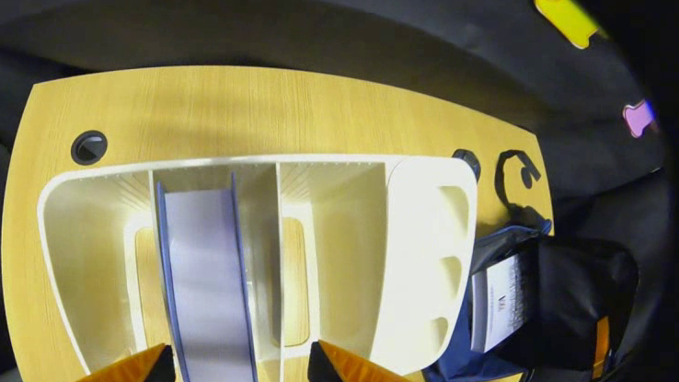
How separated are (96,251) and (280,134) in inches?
10.56

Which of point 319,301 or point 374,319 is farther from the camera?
point 319,301

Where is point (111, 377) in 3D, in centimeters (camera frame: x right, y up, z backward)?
(-8.5, -8.6, -6.6)

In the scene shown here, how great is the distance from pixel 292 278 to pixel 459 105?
0.51 meters

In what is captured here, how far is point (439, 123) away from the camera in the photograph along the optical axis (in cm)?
51.3

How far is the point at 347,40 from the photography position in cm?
35.0

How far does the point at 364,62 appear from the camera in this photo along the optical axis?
0.41 metres

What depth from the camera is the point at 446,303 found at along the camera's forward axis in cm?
24.0

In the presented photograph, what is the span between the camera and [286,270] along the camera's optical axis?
1.080 ft

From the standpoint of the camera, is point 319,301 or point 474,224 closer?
point 474,224

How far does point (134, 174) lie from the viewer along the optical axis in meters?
0.13

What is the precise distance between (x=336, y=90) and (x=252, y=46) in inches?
5.74

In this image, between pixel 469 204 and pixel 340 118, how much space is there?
0.801 feet

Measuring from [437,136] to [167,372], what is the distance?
526 millimetres

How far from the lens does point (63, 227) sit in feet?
0.41

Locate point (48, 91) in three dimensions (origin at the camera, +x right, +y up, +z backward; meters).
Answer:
(-0.388, 0.194, -0.239)

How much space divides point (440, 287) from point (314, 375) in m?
0.15

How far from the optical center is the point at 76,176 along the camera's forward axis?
113 mm

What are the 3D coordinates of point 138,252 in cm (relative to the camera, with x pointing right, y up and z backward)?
(-21.5, -7.3, -25.4)

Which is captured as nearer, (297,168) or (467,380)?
(297,168)

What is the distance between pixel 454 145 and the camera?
51.6cm
